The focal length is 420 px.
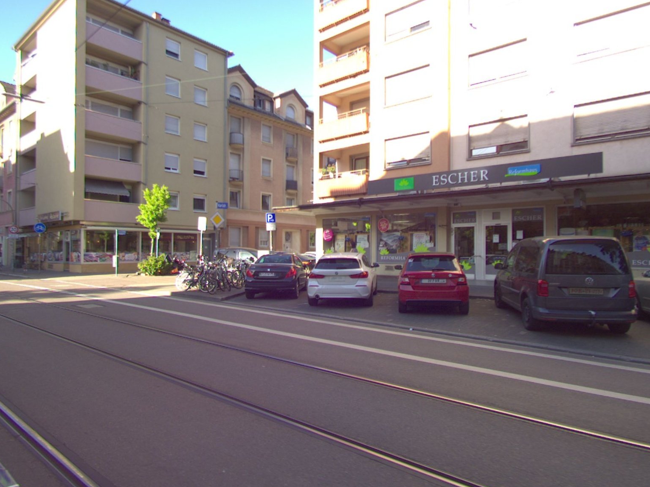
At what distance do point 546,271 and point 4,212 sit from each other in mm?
45748

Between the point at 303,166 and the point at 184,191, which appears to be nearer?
the point at 184,191

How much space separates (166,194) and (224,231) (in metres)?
9.19

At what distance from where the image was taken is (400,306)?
34.2ft

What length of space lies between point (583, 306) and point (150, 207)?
25.7m

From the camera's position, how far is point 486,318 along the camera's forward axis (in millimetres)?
9731

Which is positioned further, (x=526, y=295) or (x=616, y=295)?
(x=526, y=295)

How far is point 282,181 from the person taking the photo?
135ft

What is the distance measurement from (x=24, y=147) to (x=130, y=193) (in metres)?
10.8

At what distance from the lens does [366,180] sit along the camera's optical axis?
19525 millimetres

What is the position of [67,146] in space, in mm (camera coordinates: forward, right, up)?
(26541, -16492, 5994)

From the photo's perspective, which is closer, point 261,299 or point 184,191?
point 261,299

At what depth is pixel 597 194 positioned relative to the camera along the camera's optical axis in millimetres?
14422

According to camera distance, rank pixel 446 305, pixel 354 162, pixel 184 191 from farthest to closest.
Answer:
pixel 184 191, pixel 354 162, pixel 446 305

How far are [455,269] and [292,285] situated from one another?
511cm

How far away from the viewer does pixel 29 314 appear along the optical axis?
395 inches

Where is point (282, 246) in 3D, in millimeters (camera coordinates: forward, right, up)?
(41353, -4142, -306)

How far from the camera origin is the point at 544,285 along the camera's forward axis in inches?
313

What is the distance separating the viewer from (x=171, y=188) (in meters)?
31.0

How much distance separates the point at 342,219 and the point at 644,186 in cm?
1359

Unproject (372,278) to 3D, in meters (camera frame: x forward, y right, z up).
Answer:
(11.40, 1.26, -0.91)

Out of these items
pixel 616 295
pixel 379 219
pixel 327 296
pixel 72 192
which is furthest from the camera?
pixel 72 192

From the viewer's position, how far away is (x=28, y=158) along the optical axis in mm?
33643
